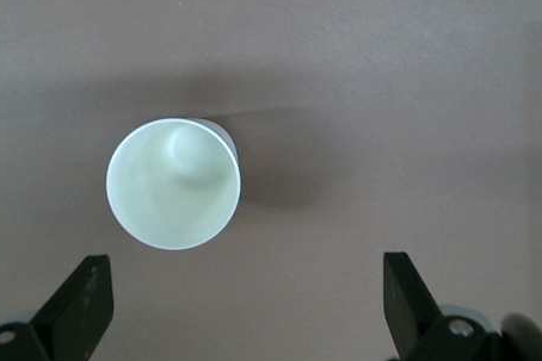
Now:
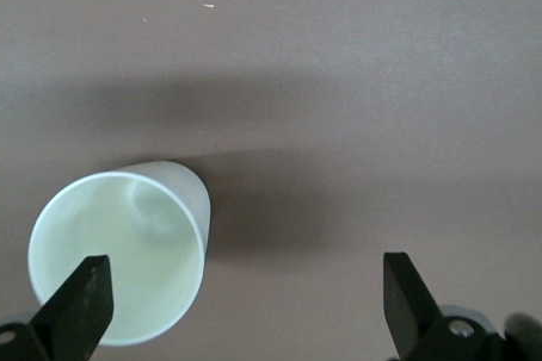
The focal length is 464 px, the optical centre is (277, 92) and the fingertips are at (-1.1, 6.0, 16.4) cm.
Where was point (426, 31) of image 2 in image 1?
[411, 10]
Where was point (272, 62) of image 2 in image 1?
[285, 37]
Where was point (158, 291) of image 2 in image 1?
[202, 217]
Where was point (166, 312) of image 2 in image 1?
[207, 230]
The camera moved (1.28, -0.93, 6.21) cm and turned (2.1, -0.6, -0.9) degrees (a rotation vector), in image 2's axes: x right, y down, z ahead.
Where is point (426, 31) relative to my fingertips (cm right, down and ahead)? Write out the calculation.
Match in image 1: (411, 10)
Lens distortion: small
Without the rotation = (411, 10) rotated by (-2.1, 0.6, 0.9) degrees = (417, 29)
Parallax in x = 417 - 426 = -9 px, too small to triangulate
Depth ≈ 26.8 cm
Right of the camera = (x - centre x) * depth / focal length = (426 - 277) * 26.8 / 464 = 8.6 cm
Down from the camera = (y - centre y) * depth / focal length = (31 - 92) * 26.8 / 464 = -3.5 cm
From the fingertips = (right, down, depth) - fingertips = (8.6, -3.5, 26.8) - (-1.1, 6.0, 16.4) = (9.7, -9.5, 10.4) cm
Would the fingertips close on that exact spot? no
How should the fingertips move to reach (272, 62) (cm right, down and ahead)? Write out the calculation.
Match in image 1: (285, 37)
Lens distortion: small
Without the rotation = (285, 37) rotated by (-2.1, 0.6, 0.9) degrees = (291, 54)
Parallax in x = 291 - 272 = 19 px
Pixels from centre = 291 - 277 = 14 px
Depth = (focal length * move right - pixels from centre * move ahead) / parallax = (464 * 1.28 - 14 * 6.21) / 19 = (593.92 - 86.94) / 19 = 506.98 / 19 = 26.7 cm
Right of the camera = (x - centre x) * depth / focal length = (272 - 277) * 26.7 / 464 = -0.3 cm
Down from the camera = (y - centre y) * depth / focal length = (62 - 92) * 26.7 / 464 = -1.7 cm
From the fingertips = (right, down, depth) - fingertips = (-0.3, -1.7, 26.7) - (-1.1, 6.0, 16.4) = (0.8, -7.7, 10.3) cm
Would the fingertips close on that exact spot? no
